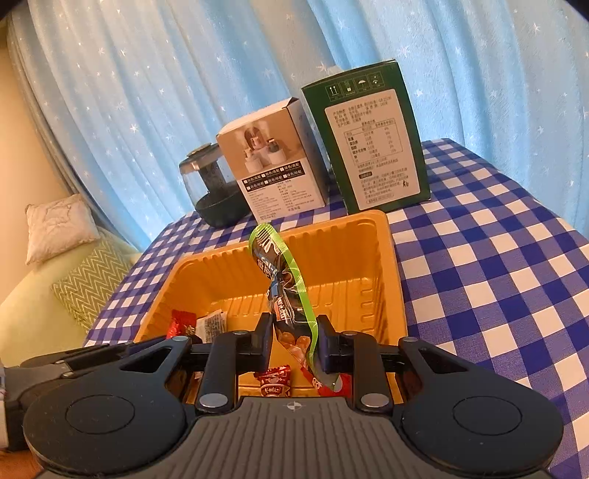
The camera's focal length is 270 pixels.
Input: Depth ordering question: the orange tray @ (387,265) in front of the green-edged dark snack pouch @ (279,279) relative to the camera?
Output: No
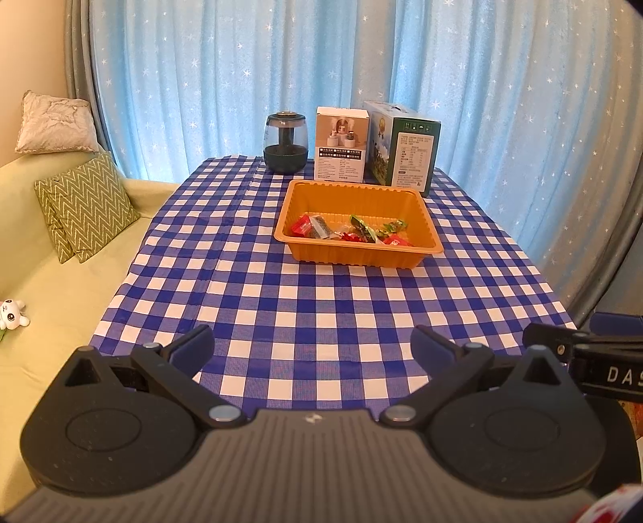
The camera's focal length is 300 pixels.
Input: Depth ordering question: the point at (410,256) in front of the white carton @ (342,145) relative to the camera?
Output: Yes
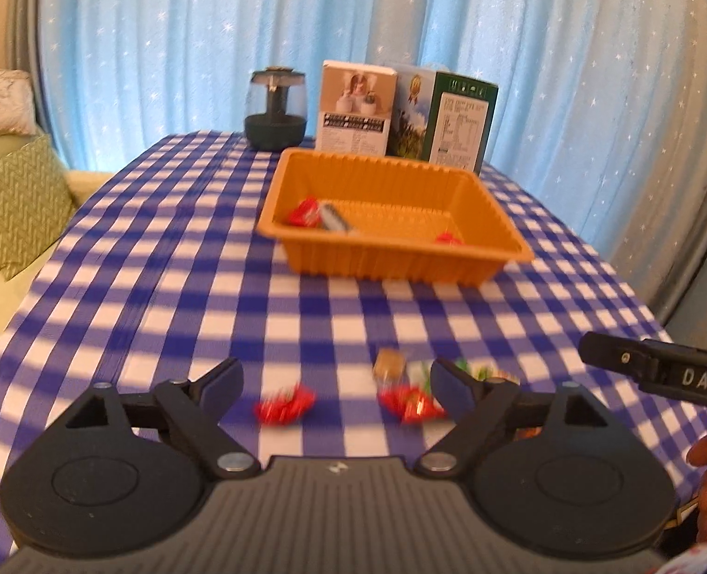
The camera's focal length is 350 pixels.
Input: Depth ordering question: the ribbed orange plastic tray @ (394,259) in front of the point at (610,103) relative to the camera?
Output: Yes
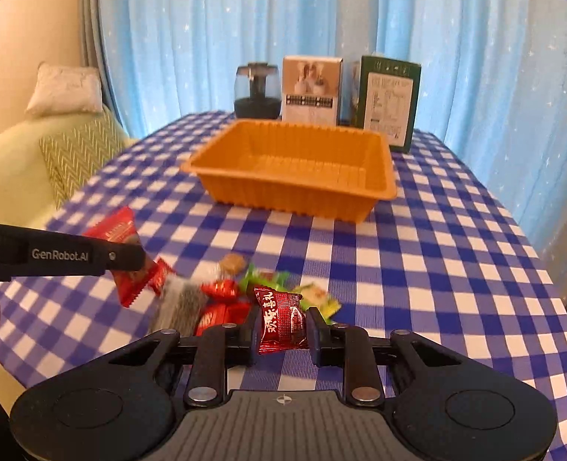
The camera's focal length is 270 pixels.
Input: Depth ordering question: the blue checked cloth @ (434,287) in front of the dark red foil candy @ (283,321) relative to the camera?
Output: No
